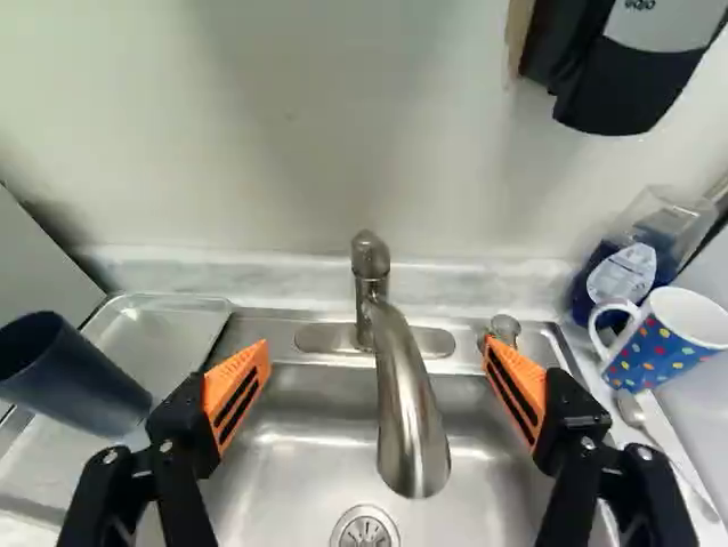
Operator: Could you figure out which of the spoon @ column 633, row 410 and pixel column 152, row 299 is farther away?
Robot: That's pixel column 152, row 299.
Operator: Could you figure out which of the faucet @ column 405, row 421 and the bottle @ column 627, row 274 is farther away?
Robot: That's the bottle.
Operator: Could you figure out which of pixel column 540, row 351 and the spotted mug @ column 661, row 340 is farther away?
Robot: That's pixel column 540, row 351.
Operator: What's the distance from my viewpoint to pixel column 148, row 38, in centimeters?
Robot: Roughly 29.0 cm.
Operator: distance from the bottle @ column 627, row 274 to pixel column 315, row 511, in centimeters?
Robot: About 59.0 cm.
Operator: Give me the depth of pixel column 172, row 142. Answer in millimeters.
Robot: Estimated at 364 mm.
